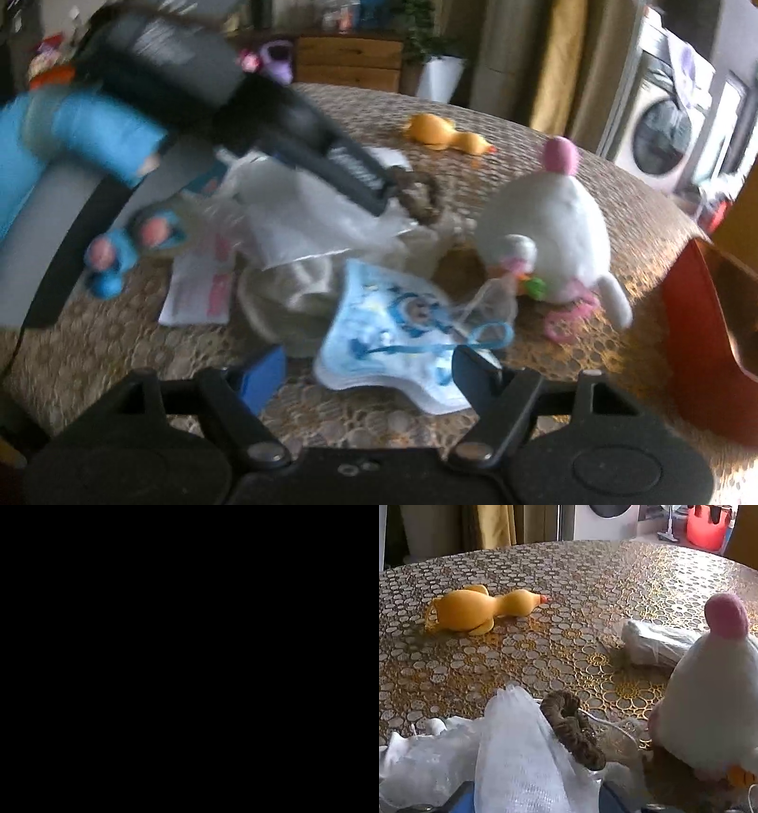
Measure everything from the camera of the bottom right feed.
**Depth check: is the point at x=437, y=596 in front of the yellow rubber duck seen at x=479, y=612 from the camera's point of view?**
no

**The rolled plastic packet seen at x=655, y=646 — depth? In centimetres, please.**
30.5 cm or so.

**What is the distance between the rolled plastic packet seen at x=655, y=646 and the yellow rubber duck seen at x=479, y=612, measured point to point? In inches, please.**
About 6.4 in apart.

